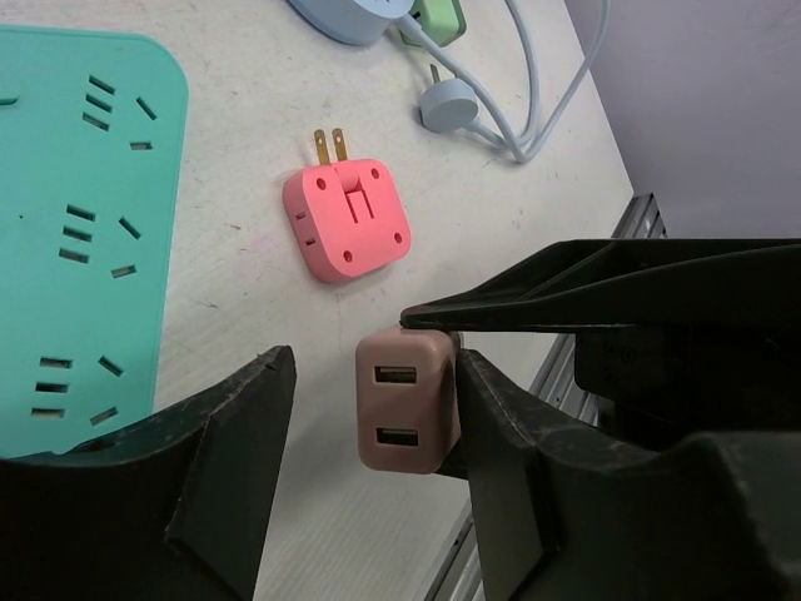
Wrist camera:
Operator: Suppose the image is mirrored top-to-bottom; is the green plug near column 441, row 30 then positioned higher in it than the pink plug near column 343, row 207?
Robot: No
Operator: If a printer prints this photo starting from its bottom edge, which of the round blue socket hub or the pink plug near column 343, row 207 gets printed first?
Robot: The pink plug
